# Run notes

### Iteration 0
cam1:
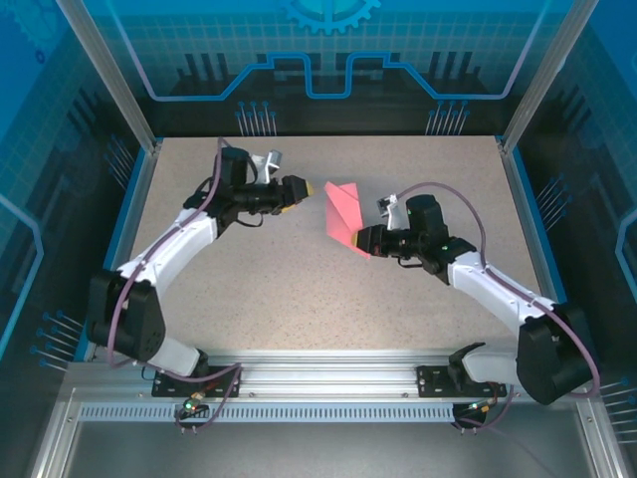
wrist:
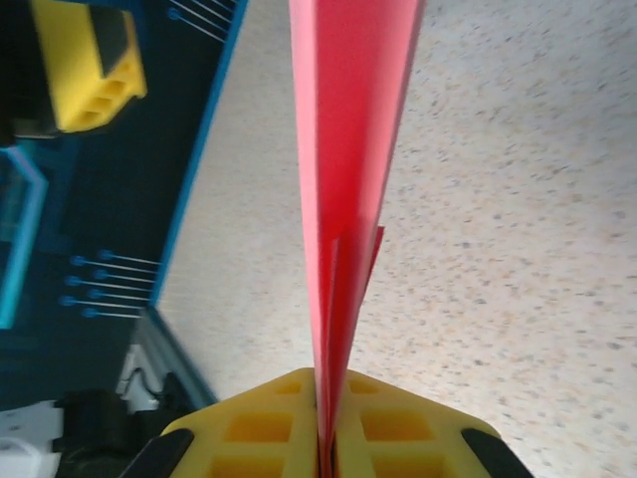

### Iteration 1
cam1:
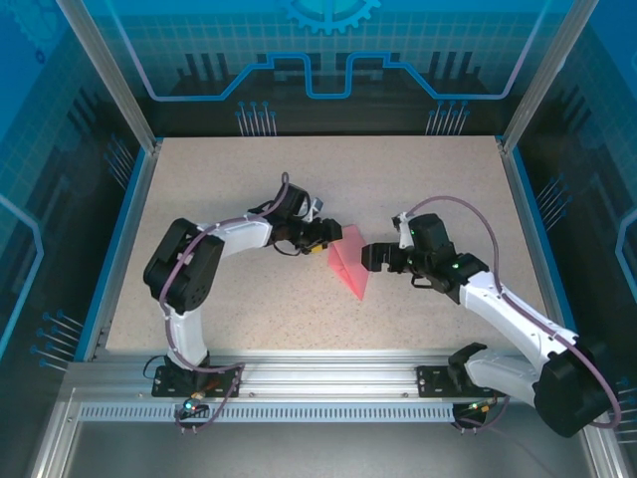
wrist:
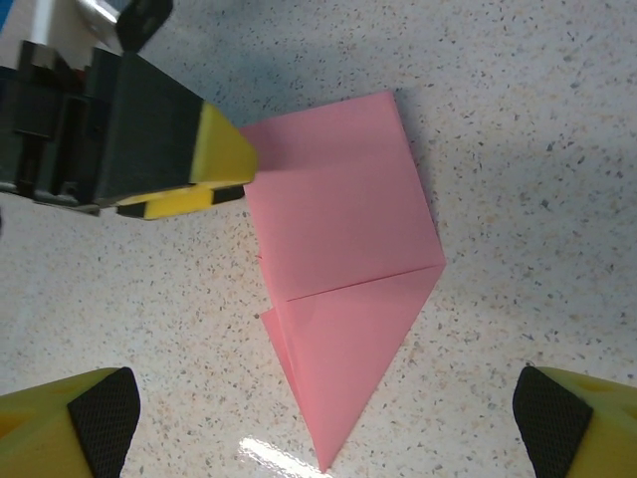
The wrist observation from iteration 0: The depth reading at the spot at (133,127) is 66 centimetres.
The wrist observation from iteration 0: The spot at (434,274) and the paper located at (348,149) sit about 23 centimetres from each other.
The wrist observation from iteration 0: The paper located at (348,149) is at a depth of 6 centimetres.
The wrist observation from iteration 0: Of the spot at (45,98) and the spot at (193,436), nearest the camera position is the spot at (193,436).
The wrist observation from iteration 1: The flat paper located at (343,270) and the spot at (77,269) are 26 centimetres apart.
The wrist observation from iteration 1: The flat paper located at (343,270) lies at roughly 23 centimetres from the camera.
